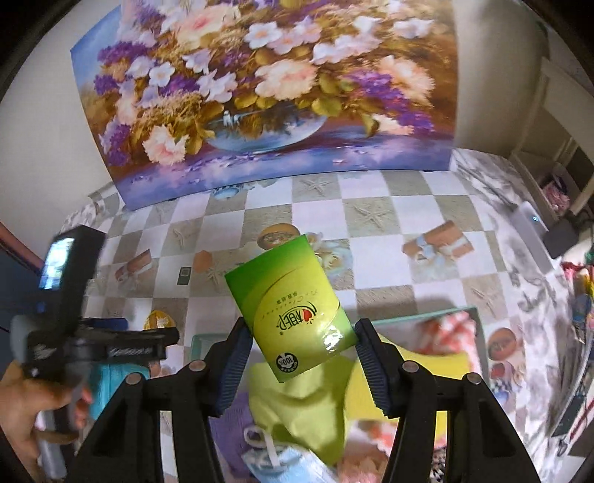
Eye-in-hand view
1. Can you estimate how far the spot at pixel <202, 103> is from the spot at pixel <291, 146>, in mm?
The vector from the spot at pixel <291, 146> to the spot at pixel <202, 103> has a length of 142 mm.
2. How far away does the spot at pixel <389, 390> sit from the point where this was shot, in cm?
In this image, the depth of the spot at pixel <389, 390> is roughly 6.7 cm.
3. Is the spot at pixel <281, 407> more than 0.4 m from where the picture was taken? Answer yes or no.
no
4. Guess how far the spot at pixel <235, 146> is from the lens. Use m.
In camera coordinates, the spot at pixel <235, 146> has a depth of 0.285 m.
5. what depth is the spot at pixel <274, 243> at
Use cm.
Measured from the camera, the spot at pixel <274, 243> is 27.6 cm away.
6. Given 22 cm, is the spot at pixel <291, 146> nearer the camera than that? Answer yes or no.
no
